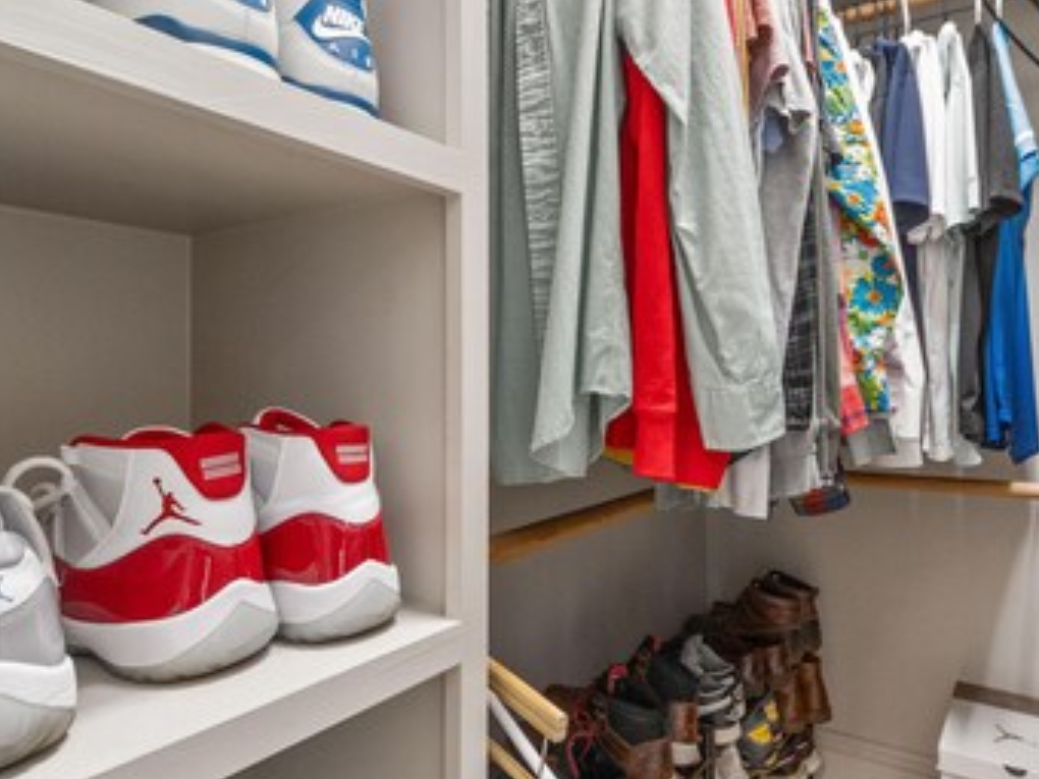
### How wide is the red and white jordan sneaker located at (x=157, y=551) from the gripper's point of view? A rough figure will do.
~128 mm

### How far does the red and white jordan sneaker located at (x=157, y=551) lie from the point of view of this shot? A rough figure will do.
~517 mm

